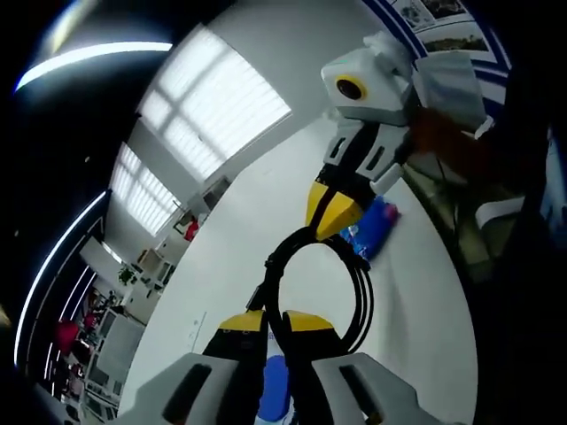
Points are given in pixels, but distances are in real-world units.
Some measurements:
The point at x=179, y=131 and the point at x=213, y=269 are 247 cm apart.
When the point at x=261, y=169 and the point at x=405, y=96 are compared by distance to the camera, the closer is the point at x=405, y=96.
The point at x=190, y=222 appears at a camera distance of 264 cm.
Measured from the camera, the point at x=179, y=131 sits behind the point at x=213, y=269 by 156 cm.
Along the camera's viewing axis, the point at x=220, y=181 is 236 cm out.
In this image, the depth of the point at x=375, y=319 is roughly 20 cm.
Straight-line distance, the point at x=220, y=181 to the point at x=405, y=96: 248 cm.
